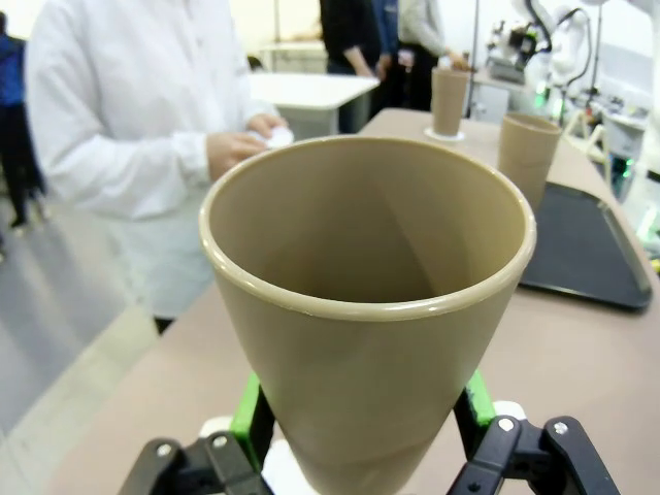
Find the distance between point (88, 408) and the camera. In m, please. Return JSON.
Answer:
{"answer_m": 1.07}
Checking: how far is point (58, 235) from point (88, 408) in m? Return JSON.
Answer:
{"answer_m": 1.47}
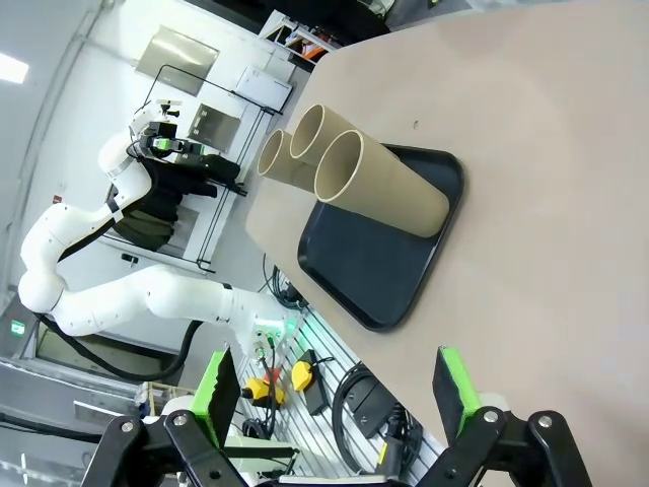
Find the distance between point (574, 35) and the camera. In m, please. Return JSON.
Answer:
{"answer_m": 0.33}
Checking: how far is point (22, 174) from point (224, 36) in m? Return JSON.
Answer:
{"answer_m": 2.65}
